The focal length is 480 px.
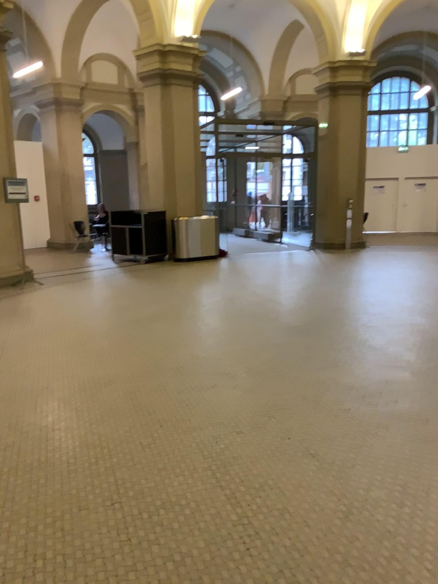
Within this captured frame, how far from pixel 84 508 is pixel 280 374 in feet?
6.89

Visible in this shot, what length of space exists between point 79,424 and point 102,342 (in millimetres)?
1802

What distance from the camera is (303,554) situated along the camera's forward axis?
2031mm

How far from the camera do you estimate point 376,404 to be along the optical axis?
3441mm

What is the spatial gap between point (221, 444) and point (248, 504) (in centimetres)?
59

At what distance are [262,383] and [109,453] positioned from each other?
145 cm

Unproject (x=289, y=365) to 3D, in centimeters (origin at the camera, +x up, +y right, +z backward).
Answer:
(-66, 62, -425)

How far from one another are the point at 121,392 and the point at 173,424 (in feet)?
2.30

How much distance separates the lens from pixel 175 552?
205cm

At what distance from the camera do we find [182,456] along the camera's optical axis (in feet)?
9.17

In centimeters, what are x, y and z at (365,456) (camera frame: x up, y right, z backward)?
(-95, 83, -276)

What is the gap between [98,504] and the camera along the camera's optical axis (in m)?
2.37

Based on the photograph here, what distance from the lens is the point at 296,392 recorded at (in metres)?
3.67

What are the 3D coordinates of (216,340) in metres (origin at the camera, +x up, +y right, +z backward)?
(-0.51, -0.03, -4.97)

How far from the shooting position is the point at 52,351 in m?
4.67

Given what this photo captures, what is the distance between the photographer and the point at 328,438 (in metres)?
2.97

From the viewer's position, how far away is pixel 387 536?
2127 millimetres
